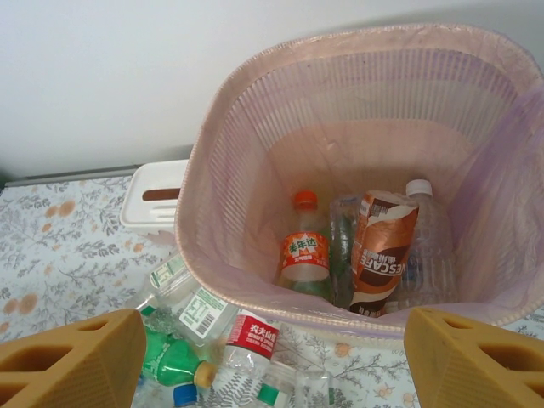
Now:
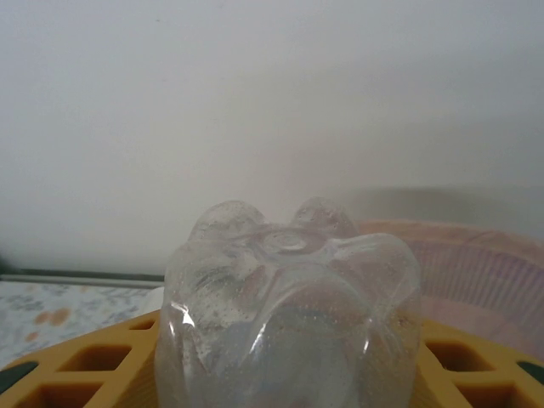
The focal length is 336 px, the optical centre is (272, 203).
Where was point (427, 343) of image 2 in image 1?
on the gripper
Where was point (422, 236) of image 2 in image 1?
[362, 47]
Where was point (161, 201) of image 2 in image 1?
[128, 78]
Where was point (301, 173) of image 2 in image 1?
[256, 20]
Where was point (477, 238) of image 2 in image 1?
[414, 37]
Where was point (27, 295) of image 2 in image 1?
[33, 195]
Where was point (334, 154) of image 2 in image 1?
out of view
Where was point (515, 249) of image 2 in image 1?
[450, 41]
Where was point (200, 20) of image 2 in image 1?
out of view
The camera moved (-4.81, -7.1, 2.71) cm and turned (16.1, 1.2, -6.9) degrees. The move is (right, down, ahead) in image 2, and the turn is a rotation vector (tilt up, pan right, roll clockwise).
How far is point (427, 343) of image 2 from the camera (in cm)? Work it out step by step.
Match in image 1: it moves with the camera, so can't triangulate
Estimated depth: about 7.1 cm
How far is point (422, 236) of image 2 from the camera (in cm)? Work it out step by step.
Match in image 1: (362, 47)
Lens distortion: small
With the camera's turn undone = (362, 47) rotated by (-16.1, -1.2, 6.9) degrees = (359, 161)
Parallax in y = 161 - 236 = -75 px
Pixels from centre = 161 - 203 = -42 px
Depth = (focal length * move down - pixels from centre * move ahead) / parallax = (336 * (-7.1) - (-42) * 2.71) / (-75) = (-2385.6 - (-113.82)) / (-75) = -2271.78 / (-75) = 30.3 cm
